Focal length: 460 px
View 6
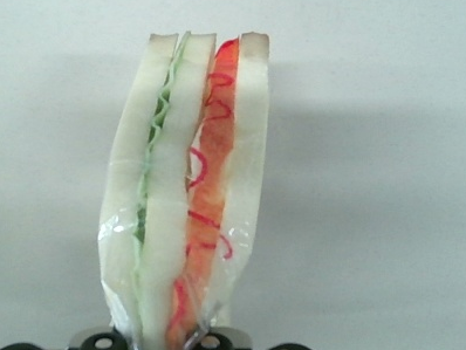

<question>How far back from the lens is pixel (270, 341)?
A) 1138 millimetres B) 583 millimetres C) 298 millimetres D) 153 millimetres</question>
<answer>C</answer>
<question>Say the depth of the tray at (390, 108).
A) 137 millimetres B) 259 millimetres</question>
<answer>B</answer>
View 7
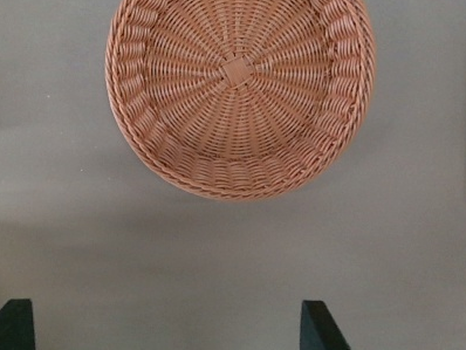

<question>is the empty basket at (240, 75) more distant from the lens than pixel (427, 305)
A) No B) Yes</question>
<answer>A</answer>
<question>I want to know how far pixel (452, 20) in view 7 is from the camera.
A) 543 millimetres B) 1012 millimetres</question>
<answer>A</answer>
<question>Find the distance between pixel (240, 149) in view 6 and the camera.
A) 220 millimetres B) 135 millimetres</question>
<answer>B</answer>
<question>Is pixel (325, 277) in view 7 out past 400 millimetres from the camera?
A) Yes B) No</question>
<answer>A</answer>
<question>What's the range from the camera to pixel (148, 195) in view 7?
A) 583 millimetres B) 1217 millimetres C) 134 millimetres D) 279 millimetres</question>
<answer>A</answer>
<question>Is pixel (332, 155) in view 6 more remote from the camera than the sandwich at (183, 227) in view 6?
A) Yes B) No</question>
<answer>A</answer>
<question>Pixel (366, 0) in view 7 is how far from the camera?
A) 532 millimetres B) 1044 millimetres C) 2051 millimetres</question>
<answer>A</answer>
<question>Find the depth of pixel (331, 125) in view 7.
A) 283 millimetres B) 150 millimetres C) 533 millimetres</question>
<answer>C</answer>
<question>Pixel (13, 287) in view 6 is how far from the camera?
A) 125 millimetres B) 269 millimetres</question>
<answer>B</answer>
